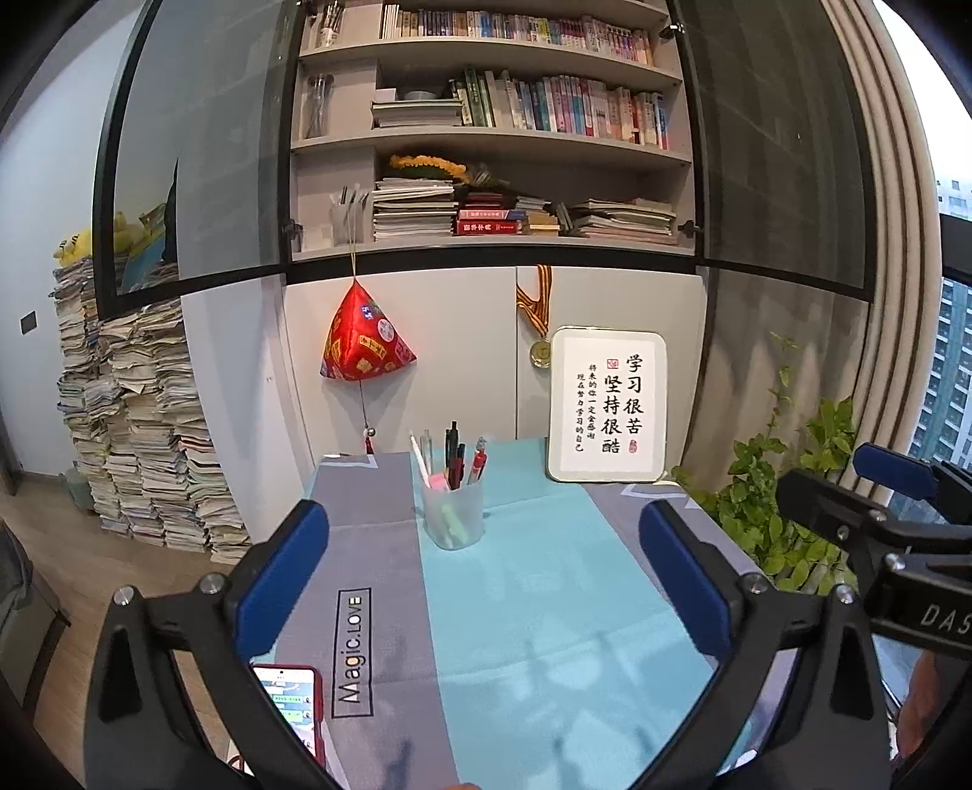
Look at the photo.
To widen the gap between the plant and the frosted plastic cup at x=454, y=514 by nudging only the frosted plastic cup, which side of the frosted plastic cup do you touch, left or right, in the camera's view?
right
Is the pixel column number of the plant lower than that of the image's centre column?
no
